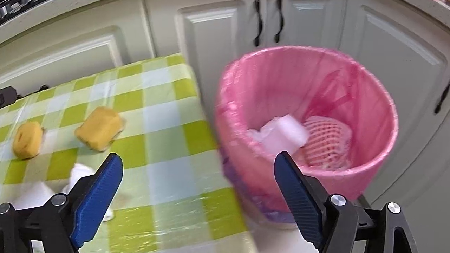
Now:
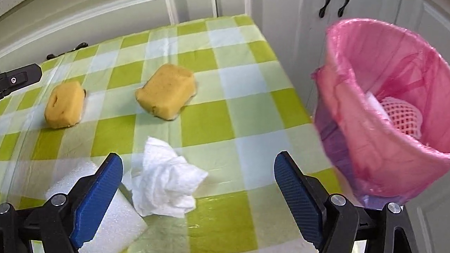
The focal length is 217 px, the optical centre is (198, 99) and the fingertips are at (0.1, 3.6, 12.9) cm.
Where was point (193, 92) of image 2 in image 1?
[119, 129]
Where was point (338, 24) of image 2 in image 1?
[242, 58]
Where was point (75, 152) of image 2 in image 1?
[35, 177]
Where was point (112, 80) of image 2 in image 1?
[63, 119]
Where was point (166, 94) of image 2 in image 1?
[96, 131]
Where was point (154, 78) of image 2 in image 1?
[89, 118]
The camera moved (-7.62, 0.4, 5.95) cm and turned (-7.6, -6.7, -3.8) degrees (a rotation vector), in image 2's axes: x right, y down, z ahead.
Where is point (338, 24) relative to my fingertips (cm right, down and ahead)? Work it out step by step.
In image 1: (242, 58)
Lens distortion: too large to triangulate
Estimated depth ≈ 22.1 cm
Right of the camera ≈ 17.8 cm
Down from the camera ≈ -9.5 cm
Offset = (right, down, depth) - fingertips = (17.8, -9.5, 22.1) - (0.1, 3.6, 12.9) = (17.7, -13.1, 9.2) cm
Between the fingers? no
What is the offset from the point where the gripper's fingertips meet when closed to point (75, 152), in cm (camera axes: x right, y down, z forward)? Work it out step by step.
In image 1: (35, 177)
Lens distortion: too large to triangulate
Estimated depth ≈ 23.5 cm
Right of the camera ≈ -15.4 cm
Down from the camera ≈ 6.7 cm
Offset = (right, down, depth) - fingertips = (-15.4, 6.7, 23.5) - (0.1, 3.6, 12.9) = (-15.5, 3.1, 10.6) cm
Between the fingers? no
